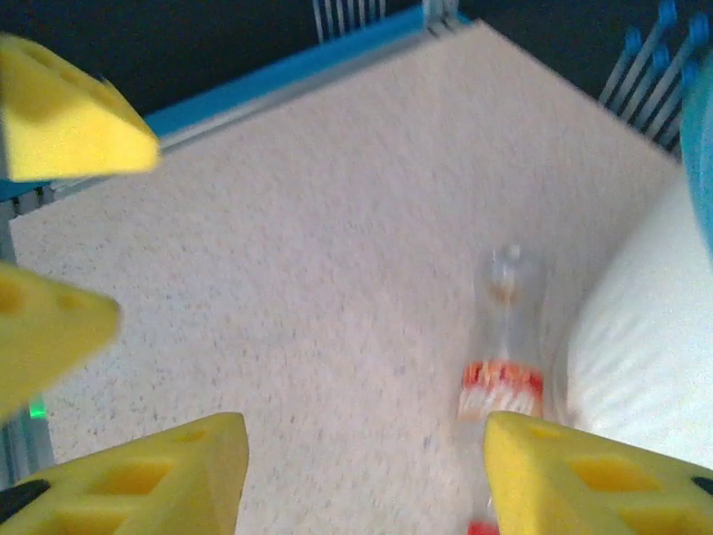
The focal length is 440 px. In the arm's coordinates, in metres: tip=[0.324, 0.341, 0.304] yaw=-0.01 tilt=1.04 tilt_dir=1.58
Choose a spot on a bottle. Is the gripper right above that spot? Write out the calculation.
Bottle: at (504, 385)
Going straight down, the gripper lands at: (374, 520)
Gap right in the picture ≈ 0.097 m
Gap up in the picture ≈ 0.083 m
Picture right, in the arm's axes = (cos(yaw), sin(yaw)) = (cos(-0.01), sin(-0.01)) = (1.000, -0.010)
Picture up, in the arm's axes = (-sin(yaw), cos(yaw)) = (0.010, 1.000)
Move = gap right × picture right + gap up × picture up = 0.097 × (1.000, -0.010) + 0.083 × (0.010, 1.000) = (0.098, 0.082) m
Target = tip + move = (0.324, 0.341) + (0.098, 0.082) = (0.422, 0.423) m
Distance to move = √(0.098² + 0.082²) = 0.128 m
Lined up (within 0.02 m)? 0.128 ≥ 0.02, so no
